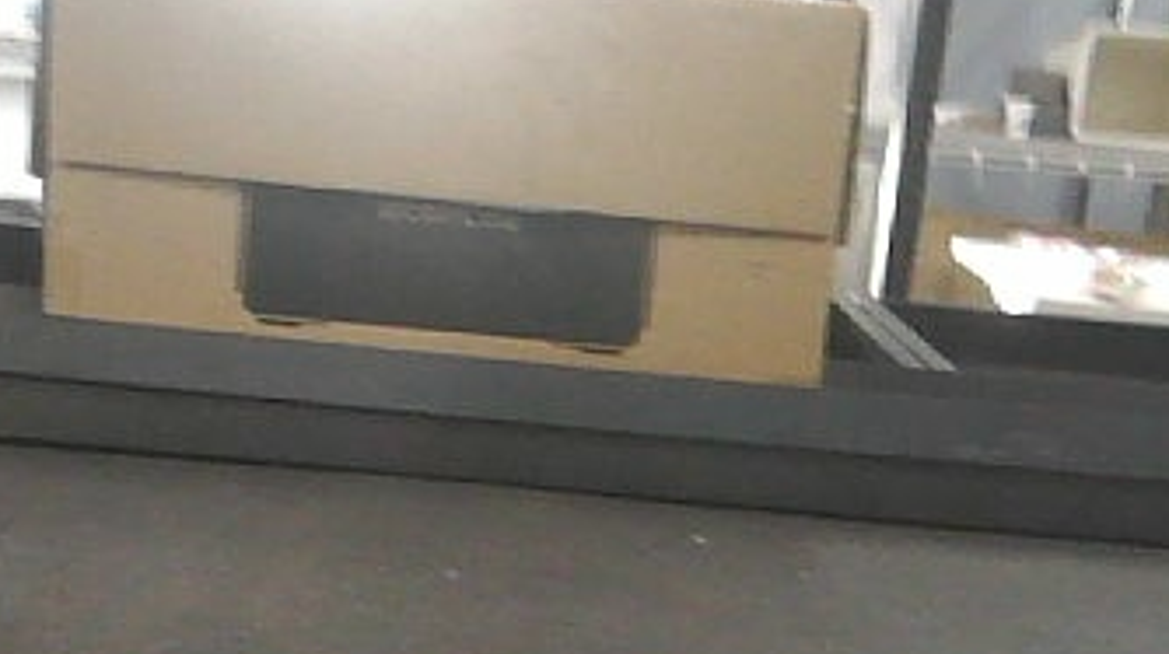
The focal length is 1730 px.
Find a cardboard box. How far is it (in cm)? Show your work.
Pixel: (575, 117)
Endpoints: (51, 118), (848, 197)
Apparent span = √((848 - 51)² + (197 - 118)²) = 801 px
Real span ≈ 45.4 cm
Distance = focal length × real span / apparent span = 1730 × 45.4 / 801 = 98.1 cm
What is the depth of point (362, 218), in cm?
99.2
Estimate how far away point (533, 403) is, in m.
1.00
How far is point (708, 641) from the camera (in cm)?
81.8
